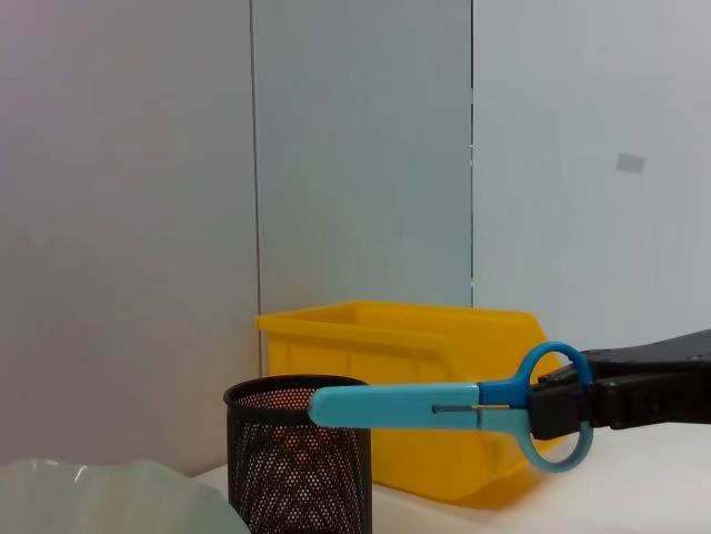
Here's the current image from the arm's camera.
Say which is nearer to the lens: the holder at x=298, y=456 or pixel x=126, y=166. the holder at x=298, y=456
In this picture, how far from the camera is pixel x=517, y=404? 0.277m
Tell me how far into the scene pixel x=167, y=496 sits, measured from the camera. 0.377m
